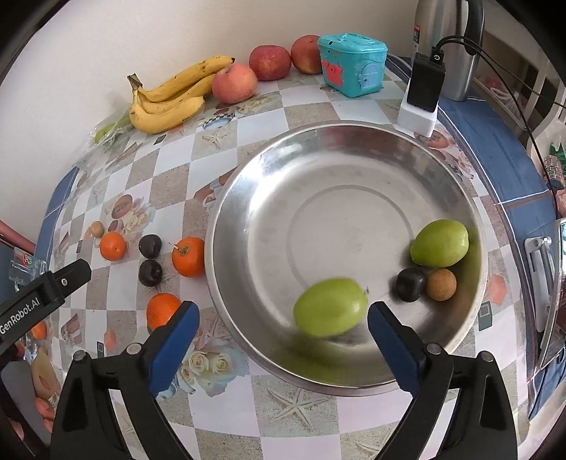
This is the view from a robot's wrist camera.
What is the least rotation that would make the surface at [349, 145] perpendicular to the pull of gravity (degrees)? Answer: 52°
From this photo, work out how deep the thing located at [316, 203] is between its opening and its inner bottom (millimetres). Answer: 32 mm
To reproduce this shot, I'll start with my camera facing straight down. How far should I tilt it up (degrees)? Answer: 27°
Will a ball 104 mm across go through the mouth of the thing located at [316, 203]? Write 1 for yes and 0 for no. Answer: 1
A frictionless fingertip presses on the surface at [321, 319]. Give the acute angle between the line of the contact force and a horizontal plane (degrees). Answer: 71°
